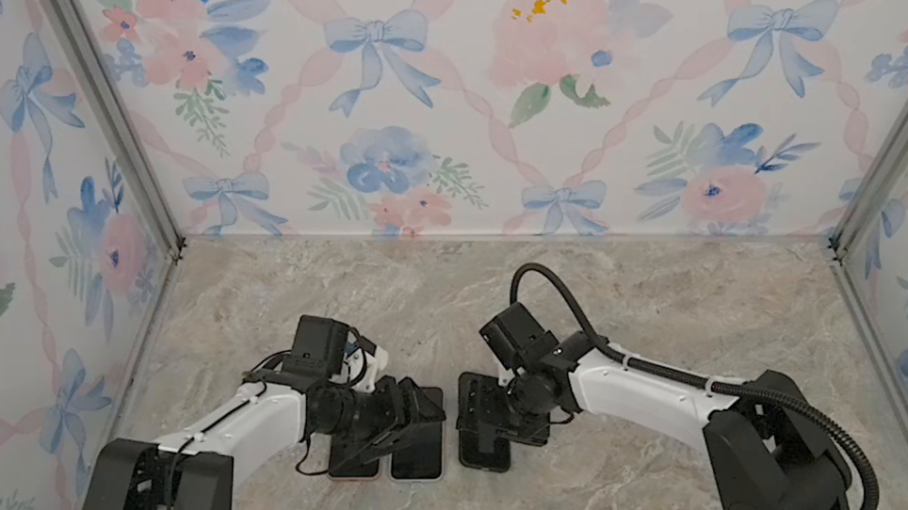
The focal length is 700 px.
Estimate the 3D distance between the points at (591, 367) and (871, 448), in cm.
54.2
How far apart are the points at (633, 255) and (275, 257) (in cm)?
61.9
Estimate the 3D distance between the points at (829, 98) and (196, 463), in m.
1.013
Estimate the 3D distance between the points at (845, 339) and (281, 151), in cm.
94.5
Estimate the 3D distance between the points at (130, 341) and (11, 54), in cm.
46.6
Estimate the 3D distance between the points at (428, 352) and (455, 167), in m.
0.311
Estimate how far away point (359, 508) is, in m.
0.928
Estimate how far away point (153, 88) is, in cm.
103.4
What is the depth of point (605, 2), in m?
0.949
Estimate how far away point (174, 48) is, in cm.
99.0
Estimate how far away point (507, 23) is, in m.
0.965
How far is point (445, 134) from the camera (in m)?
1.108
